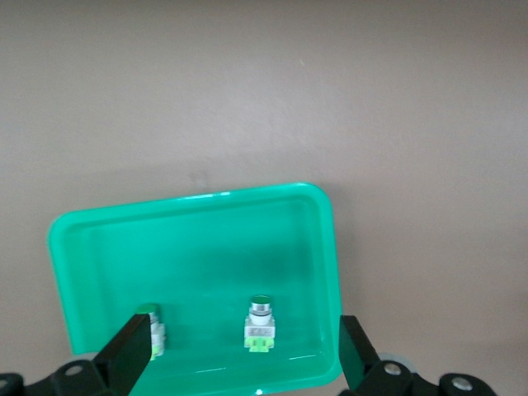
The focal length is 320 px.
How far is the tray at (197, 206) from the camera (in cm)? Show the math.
True size: about 33.1 cm
Edges: (65, 316), (339, 280)
Apparent size = sqrt((339 - 65)^2 + (316 - 280)^2) = 276 px
Depth = focal length * true size / apparent size = 320 * 33.1 / 276 = 38.4 cm
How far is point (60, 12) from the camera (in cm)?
35.9
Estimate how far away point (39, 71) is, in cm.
36.7
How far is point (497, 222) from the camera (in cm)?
41.6
